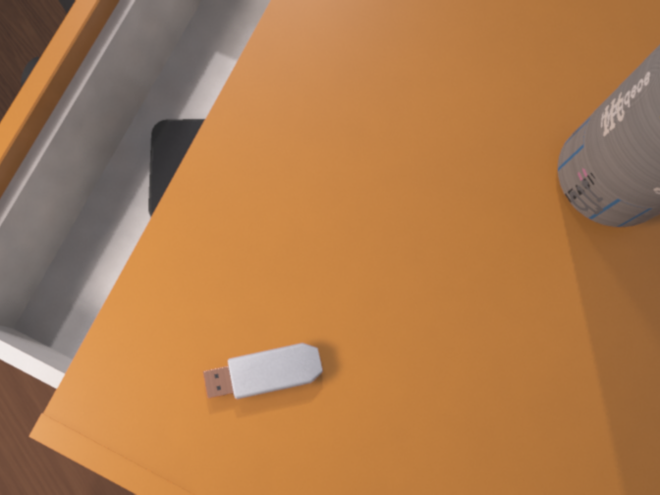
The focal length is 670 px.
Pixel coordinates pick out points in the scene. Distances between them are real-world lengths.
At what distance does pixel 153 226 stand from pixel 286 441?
0.118 m

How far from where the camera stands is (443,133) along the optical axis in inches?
12.97

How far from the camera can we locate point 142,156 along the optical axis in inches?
17.19

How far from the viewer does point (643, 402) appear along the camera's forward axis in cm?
30.4

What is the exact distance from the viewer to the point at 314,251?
314mm

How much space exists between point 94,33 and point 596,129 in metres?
0.265

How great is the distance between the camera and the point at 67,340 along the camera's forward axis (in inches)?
16.09

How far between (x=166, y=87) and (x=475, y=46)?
0.701ft

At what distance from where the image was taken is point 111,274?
419 mm

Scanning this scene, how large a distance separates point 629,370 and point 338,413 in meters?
0.131

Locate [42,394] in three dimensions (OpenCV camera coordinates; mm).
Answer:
(-278, 142, 630)

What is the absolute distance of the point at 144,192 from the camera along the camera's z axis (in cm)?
43.1

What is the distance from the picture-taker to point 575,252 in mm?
318

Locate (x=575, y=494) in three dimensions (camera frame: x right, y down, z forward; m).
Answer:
(0.105, 0.106, 0.294)

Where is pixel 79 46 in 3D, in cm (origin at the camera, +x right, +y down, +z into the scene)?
(-13.7, -11.0, 35.7)

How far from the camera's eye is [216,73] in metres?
0.451

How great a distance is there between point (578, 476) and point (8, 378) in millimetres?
539
